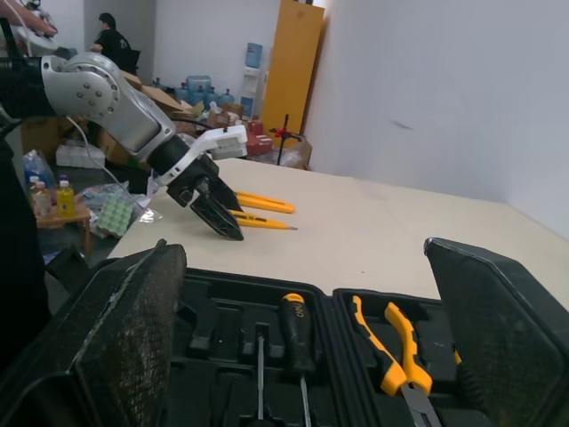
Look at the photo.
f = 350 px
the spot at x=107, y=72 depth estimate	341 millimeters.
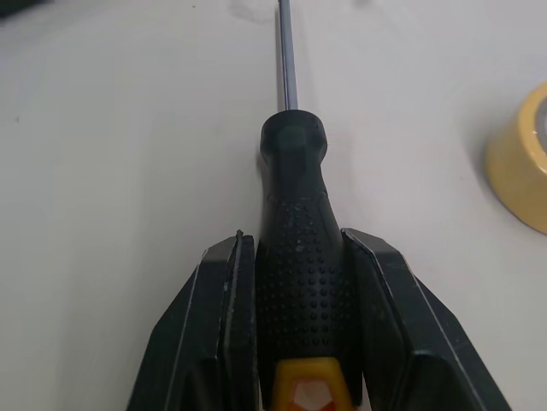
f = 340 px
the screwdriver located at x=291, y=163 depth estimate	93 millimeters.
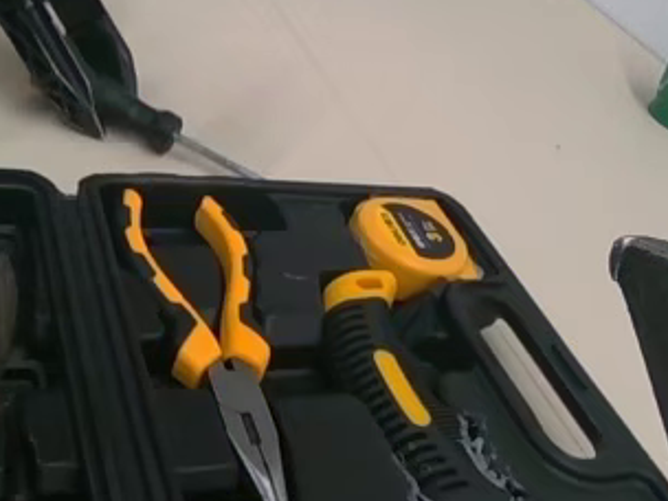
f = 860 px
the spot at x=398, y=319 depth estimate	354 millimeters.
